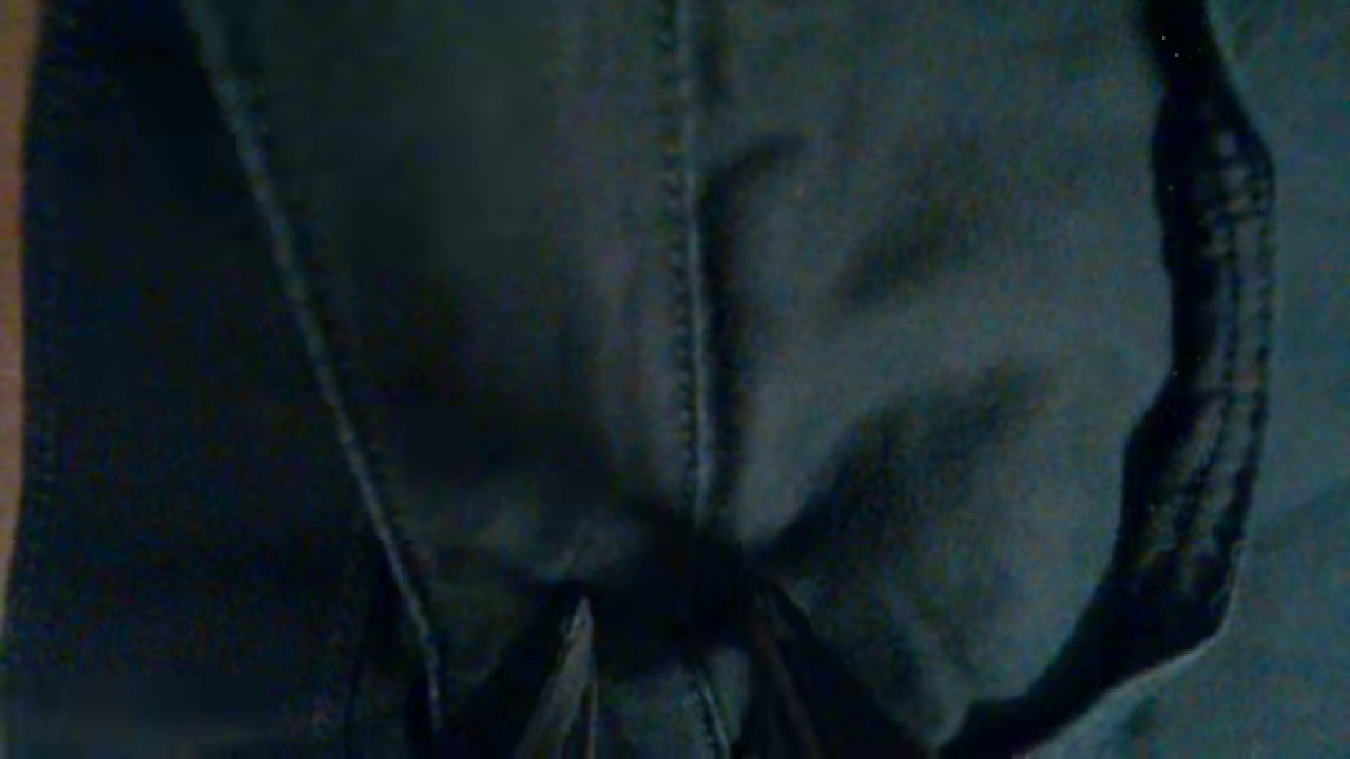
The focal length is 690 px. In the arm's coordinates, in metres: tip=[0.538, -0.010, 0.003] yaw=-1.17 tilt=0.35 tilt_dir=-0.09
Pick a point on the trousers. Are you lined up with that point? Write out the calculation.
Trousers: at (846, 317)
Spot straight below the gripper: (660, 594)
Gap right in the picture ≈ 0.027 m
Gap up in the picture ≈ 0.042 m
Picture right, in the arm's axes = (cos(yaw), sin(yaw)) = (cos(-1.17), sin(-1.17)) = (0.390, -0.921)
Picture up, in the arm's axes = (-sin(yaw), cos(yaw)) = (0.921, 0.390)
Move = gap right · picture right + gap up · picture up = 0.027 · (0.390, -0.921) + 0.042 · (0.921, 0.390) = (0.049, -0.008) m
Target = tip + move = (0.538, -0.010) + (0.049, -0.008) = (0.587, -0.018) m
Distance to move = √(0.049² + (-0.008)²) = 0.050 m
Lined up (within 0.02 m)? 0.050 ≥ 0.02, so no
